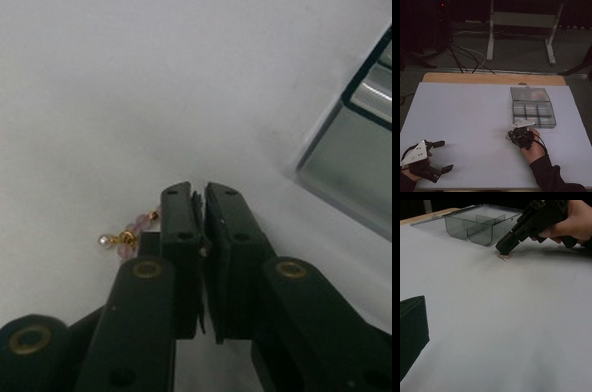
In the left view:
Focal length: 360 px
Depth of the small beaded trinket near (125, 237) from the viewer in mm? Answer in a sentence. It's about 111 millimeters away.
How far does the camera sit from the point at (15, 129) in mm? Tell me briefly. 125 millimeters from the camera.
Please verify whether the lens is less than 120 millimeters from the point at (301, 279). True or false? True.
Give the depth of the point at (187, 162) relative to the camera. Give it in mm. Tell me briefly. 125 millimeters, roughly.
